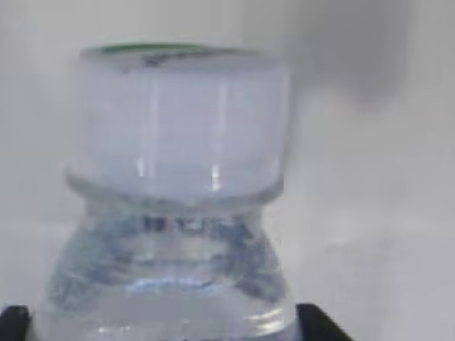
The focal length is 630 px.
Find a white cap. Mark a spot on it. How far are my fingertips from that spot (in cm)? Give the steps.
Where the fingertips would meet: at (157, 324), depth ≈ 12.1 cm
White cap: at (179, 120), depth ≈ 14.1 cm
Ahead = object depth - fingertip depth = 14.1 - 12.1 = 2.0 cm
Right of the fingertips ≈ 0.5 cm
Down from the fingertips ≈ -4.2 cm
Total distance = √(ahead² + right² + down²) = √(2.0² + 0.5² + (-4.2)²) = 4.7 cm
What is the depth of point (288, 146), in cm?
16.4
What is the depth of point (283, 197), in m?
0.168
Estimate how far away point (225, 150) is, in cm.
14.6
